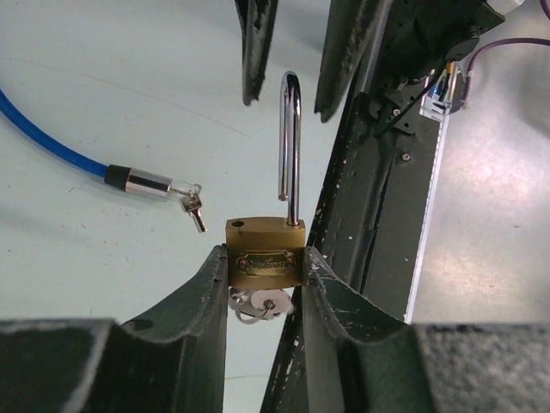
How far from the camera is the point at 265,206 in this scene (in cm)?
40.5

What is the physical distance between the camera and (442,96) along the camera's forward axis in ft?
1.631

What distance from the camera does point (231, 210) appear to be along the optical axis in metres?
0.394

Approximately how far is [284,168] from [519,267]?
0.480m

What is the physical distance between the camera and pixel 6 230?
0.332 metres

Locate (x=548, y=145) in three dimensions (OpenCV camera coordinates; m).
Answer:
(0.402, -0.089, 0.539)

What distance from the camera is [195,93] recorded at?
40.8 cm

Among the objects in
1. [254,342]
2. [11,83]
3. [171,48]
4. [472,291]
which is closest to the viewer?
[254,342]

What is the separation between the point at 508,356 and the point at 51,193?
393mm

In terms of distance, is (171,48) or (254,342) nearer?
(254,342)

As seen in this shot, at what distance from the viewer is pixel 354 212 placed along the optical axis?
430 mm

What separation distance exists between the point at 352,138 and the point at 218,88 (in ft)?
0.553

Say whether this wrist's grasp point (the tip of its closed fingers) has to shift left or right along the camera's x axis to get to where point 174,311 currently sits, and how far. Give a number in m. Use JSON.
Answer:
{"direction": "left", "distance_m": 0.021}

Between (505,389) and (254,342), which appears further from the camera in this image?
(254,342)

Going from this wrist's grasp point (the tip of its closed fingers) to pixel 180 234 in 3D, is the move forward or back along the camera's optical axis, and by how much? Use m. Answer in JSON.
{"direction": "forward", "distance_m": 0.225}

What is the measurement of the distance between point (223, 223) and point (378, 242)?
0.180 m

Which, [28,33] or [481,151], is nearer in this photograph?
[28,33]

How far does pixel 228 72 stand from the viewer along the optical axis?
42.4 centimetres

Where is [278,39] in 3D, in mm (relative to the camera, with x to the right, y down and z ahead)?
(4, -204, 451)

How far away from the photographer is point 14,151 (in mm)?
347

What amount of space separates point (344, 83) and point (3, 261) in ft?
1.139

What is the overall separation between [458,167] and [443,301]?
176 millimetres

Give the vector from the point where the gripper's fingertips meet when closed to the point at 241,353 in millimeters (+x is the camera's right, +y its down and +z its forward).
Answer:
(-2, -2, -106)

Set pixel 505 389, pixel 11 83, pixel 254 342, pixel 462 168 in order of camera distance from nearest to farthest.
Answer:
pixel 505 389 < pixel 254 342 < pixel 11 83 < pixel 462 168

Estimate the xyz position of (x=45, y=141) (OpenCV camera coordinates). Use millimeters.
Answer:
(-216, -61, 345)

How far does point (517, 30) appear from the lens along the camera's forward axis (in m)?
0.568

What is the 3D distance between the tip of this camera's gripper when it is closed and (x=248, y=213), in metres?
0.251
